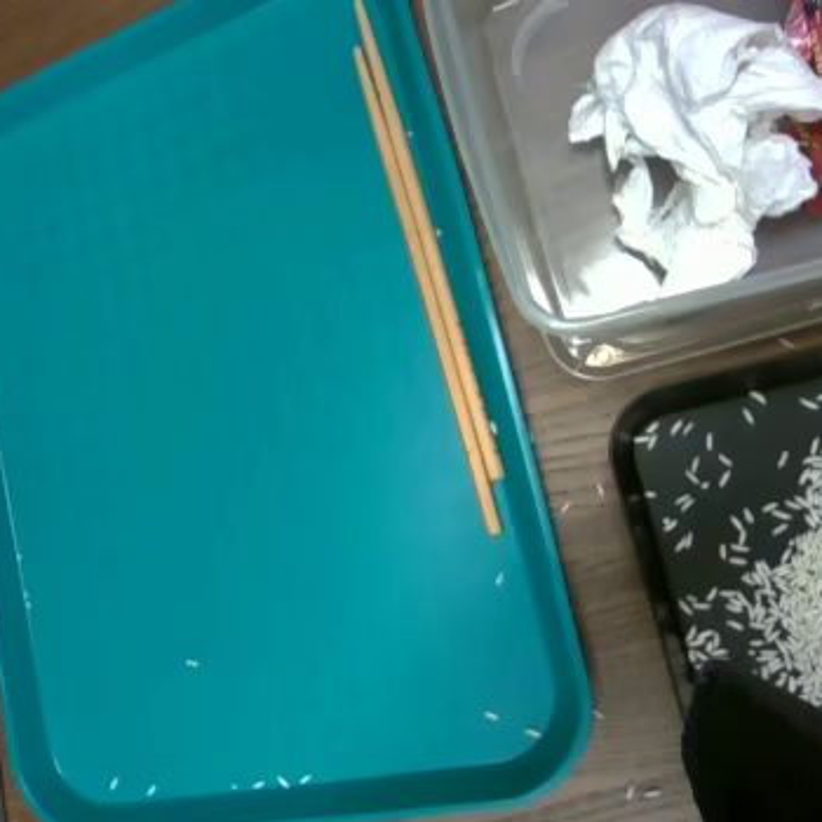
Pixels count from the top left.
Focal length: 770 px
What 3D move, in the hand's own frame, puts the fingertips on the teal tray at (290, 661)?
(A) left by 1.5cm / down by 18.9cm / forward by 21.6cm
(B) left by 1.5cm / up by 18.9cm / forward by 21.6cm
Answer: (A)
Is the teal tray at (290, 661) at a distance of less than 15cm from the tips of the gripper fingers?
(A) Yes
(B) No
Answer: (B)
